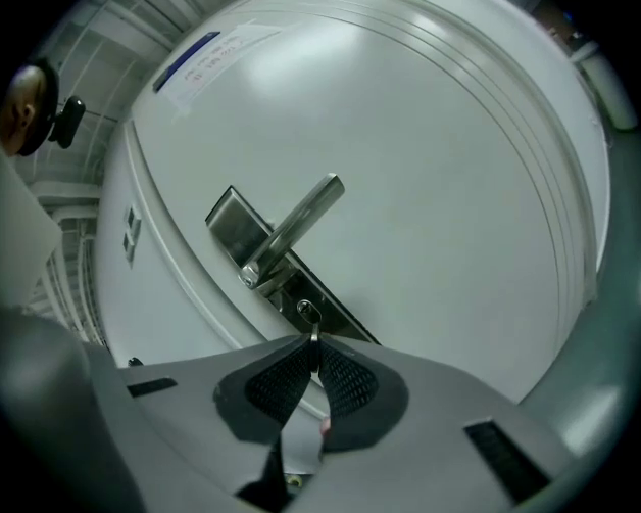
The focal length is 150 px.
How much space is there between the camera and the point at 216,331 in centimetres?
26.1

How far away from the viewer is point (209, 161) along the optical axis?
0.195 m

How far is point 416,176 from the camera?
16.6 cm

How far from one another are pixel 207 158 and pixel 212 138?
3.8 cm

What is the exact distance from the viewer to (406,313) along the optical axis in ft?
0.611

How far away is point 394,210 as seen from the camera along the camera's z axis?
0.174 meters

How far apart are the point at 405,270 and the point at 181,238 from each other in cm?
40.0

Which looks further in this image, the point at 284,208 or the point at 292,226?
the point at 284,208

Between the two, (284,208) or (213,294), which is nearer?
(284,208)

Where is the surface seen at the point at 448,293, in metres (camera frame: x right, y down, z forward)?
(0.178, 0.051, 0.176)

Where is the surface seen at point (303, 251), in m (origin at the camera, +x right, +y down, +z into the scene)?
(-0.021, -0.006, 0.193)

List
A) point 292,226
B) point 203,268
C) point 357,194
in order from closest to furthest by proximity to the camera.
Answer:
point 292,226 < point 357,194 < point 203,268

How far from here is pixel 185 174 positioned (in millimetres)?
203

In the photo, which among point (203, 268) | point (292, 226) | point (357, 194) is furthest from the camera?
point (203, 268)

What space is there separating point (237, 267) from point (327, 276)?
0.131 meters

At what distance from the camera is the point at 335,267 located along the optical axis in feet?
0.626

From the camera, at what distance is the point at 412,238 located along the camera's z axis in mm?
175

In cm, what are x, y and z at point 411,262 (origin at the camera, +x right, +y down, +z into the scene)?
(11.5, 0.7, 17.8)

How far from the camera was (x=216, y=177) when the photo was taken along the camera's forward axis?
0.196 meters

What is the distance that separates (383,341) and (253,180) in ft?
0.951

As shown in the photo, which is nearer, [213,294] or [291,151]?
[291,151]

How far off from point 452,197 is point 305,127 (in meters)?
0.219

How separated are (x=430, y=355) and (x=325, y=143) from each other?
1.141ft
